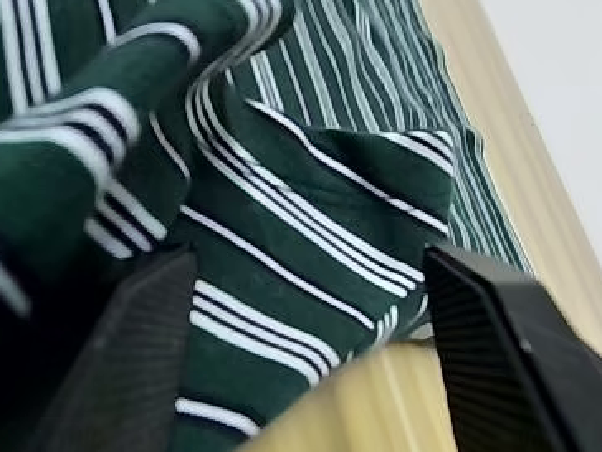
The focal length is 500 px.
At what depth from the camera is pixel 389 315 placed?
17.8 cm

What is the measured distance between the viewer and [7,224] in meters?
0.073

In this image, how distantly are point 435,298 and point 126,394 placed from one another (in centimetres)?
5.4

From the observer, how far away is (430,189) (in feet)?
0.666

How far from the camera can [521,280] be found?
0.075 meters

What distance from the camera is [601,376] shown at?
2.48 inches

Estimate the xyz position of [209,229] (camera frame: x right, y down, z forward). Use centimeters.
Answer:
(-2.5, 0.1, 13.4)

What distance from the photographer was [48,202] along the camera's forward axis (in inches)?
2.99

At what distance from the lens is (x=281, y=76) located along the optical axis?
19.5 cm

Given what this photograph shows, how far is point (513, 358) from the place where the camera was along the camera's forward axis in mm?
65

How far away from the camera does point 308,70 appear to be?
8.53 inches

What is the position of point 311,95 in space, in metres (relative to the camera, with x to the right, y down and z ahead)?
(0.004, -0.054, 0.208)

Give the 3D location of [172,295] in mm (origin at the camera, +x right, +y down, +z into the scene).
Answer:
(-21, 12, 82)

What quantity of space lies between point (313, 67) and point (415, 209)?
0.255 ft
